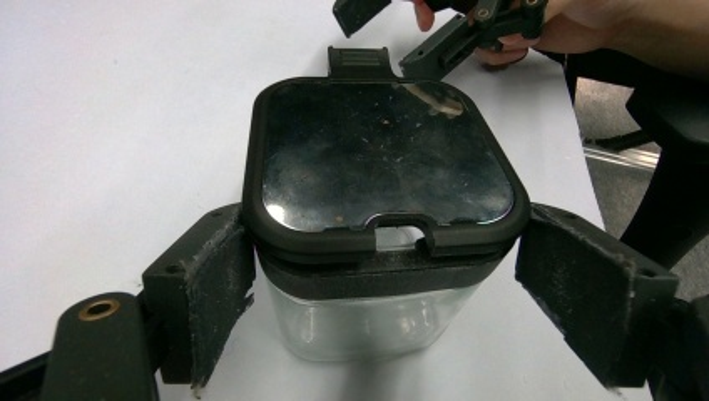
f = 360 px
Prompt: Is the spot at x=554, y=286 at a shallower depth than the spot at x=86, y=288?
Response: yes

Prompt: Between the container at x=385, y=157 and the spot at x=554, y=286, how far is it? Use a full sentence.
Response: The container at x=385, y=157 lies at a distance from the spot at x=554, y=286 of about 51 millimetres.

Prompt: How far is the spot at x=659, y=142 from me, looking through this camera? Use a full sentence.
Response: The distance between the lens and the spot at x=659, y=142 is 274 millimetres.

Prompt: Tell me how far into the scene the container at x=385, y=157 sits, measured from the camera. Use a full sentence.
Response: Seen from the camera, the container at x=385, y=157 lies at a depth of 87 millimetres.

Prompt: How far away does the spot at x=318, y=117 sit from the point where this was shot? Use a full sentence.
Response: The spot at x=318, y=117 has a depth from the camera of 94 millimetres.

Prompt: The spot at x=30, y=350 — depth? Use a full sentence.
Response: The camera sees the spot at x=30, y=350 at a depth of 150 millimetres.

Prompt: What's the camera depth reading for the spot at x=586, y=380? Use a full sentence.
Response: The distance between the lens and the spot at x=586, y=380 is 155 millimetres.

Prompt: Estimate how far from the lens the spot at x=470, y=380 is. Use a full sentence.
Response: From where the picture was taken, the spot at x=470, y=380 is about 153 millimetres away.

